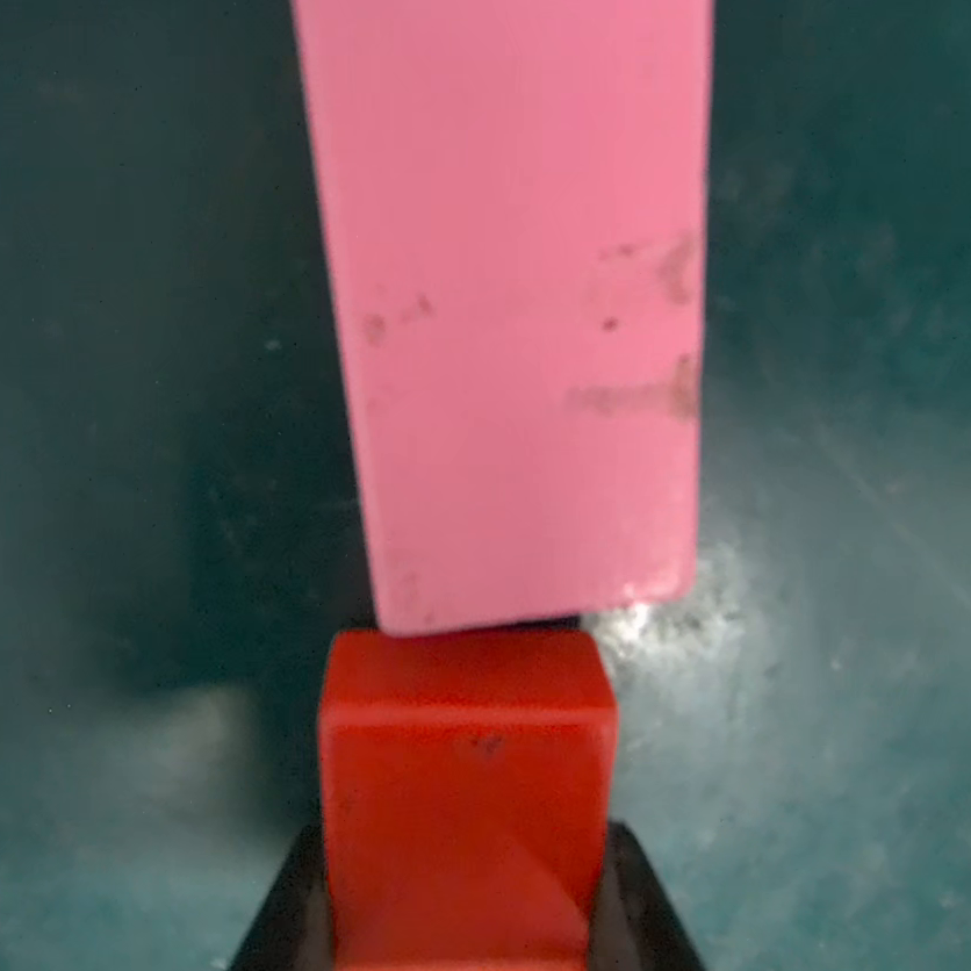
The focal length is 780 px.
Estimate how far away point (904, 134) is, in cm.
6.8
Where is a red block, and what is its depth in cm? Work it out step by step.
Location: (464, 724)
Edges: (329, 880), (597, 880)
Span in the image = 597 - 329 = 268 px
Physical span ≈ 2.6 cm
Depth = focal length · physical span / span in the image = 780 · 2.6 / 268 = 7.6 cm
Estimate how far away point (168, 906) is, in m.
0.092
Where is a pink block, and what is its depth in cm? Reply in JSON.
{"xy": [480, 404], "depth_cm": 6.2}
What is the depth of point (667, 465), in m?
0.064
